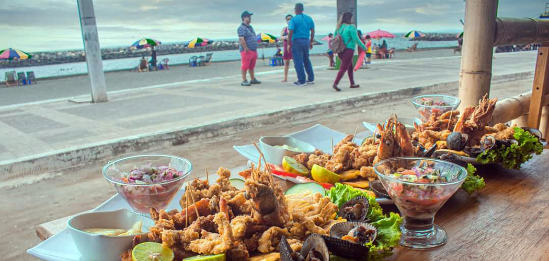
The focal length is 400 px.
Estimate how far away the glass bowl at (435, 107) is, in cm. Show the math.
Edges: (417, 112), (458, 97)
Physical span ≈ 30.4 cm
Apparent span = sqrt((458 - 417)^2 + (112 - 97)^2) = 44 px
Depth = focal length * physical span / apparent span = 400 * 30.4 / 44 = 276.4 cm
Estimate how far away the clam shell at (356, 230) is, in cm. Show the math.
Edges: (331, 226), (376, 235)
Physical span ≈ 15.6 cm
Apparent span = sqrt((376 - 331)^2 + (235 - 226)^2) = 46 px
Depth = focal length * physical span / apparent span = 400 * 15.6 / 46 = 135.7 cm
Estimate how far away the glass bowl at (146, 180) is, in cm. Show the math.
Edges: (101, 171), (191, 171)
Physical span ≈ 36.1 cm
Apparent span = 191 - 101 = 90 px
Depth = focal length * physical span / apparent span = 400 * 36.1 / 90 = 160.4 cm
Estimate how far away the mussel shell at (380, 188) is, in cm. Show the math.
Edges: (375, 179), (388, 198)
Physical span ≈ 10.2 cm
Apparent span = sqrt((388 - 375)^2 + (198 - 179)^2) = 23 px
Depth = focal length * physical span / apparent span = 400 * 10.2 / 23 = 177.4 cm
